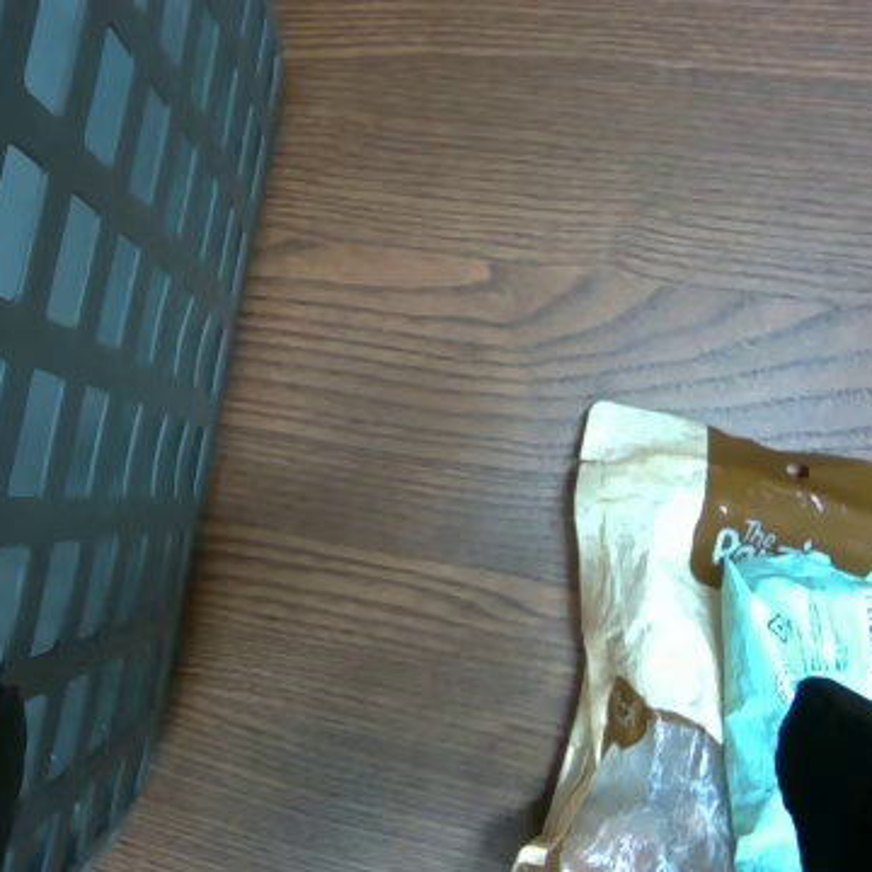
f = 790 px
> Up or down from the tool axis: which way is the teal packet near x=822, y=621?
Down
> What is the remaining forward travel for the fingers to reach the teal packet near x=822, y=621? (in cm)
12.6 centimeters
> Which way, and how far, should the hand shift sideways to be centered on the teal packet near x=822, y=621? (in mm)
Right 138 millimeters
